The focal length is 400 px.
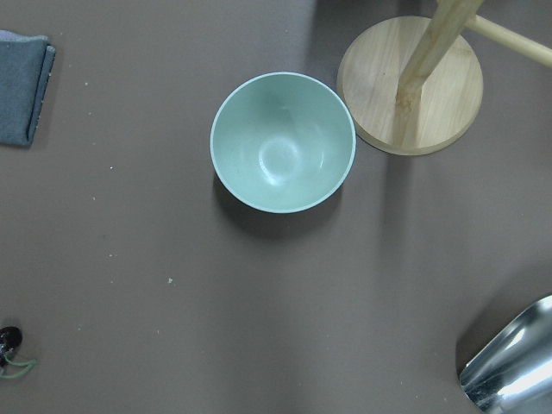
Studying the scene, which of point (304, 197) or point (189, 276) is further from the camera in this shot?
point (189, 276)

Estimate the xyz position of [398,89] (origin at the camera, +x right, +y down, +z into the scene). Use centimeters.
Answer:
(12.6, -12.2, 41.6)

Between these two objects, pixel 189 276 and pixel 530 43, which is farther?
pixel 189 276

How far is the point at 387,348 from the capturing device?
1.285 feet

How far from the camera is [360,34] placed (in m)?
0.44

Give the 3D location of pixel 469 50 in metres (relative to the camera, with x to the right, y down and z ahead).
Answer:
(0.203, -0.164, 0.419)

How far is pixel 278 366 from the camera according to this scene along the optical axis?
395 millimetres

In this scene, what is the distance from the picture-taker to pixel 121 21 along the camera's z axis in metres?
0.45

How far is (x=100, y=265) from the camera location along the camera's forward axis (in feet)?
1.37

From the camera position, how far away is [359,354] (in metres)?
0.39

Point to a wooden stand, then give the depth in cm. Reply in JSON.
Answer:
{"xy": [410, 86], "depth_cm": 39.7}

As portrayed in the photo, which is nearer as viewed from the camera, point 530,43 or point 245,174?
point 530,43

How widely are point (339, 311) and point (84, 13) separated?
0.44 meters

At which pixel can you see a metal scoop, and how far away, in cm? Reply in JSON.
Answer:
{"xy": [517, 362], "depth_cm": 36.5}

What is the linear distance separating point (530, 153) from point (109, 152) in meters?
0.44

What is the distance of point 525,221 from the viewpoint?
1.317 ft

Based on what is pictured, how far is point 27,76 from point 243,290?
0.34 meters

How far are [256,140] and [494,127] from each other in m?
0.25

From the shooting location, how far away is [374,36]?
426 mm
